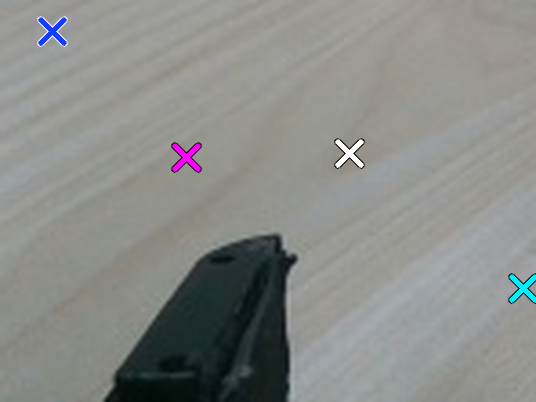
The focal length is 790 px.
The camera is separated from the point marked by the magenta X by 20 centimetres.
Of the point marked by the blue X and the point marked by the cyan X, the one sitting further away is the point marked by the blue X.
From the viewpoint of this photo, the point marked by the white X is 20 centimetres away.
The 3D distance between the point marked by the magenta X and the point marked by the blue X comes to 6 centimetres.
